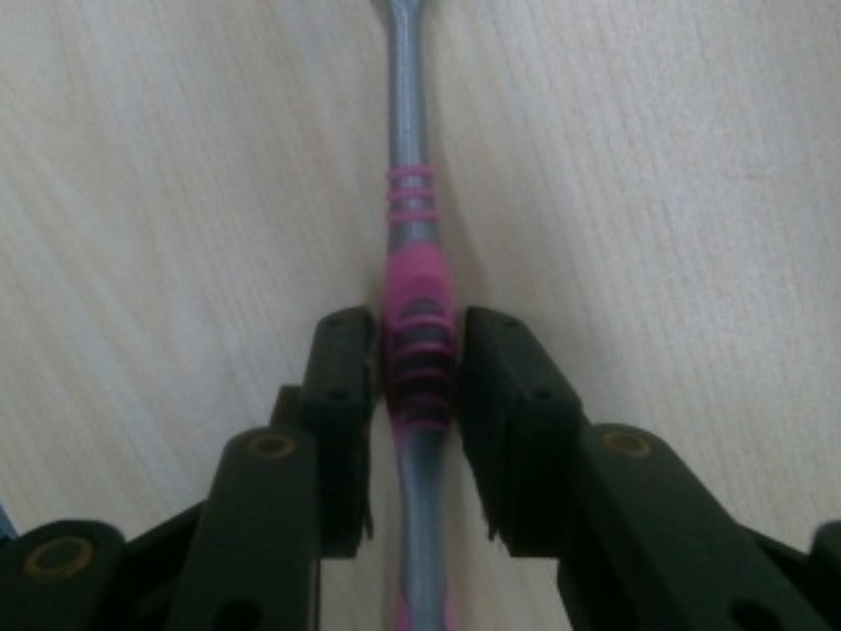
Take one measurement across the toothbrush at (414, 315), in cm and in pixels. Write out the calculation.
Physical span: about 1.1 cm
Edges: (385, 315), (453, 315)
Span in the image = 453 - 385 = 68 px
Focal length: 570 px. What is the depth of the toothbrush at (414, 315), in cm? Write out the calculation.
Distance from the camera = focal length * physical span / span in the image = 570 * 1.1 / 68 = 9.2 cm
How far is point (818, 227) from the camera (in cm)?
9.7
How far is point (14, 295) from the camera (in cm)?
12.4
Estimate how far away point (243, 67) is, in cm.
10.3
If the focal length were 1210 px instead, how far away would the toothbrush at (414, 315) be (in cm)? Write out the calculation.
Distance from the camera = focal length * physical span / span in the image = 1210 * 1.1 / 68 = 19.6 cm
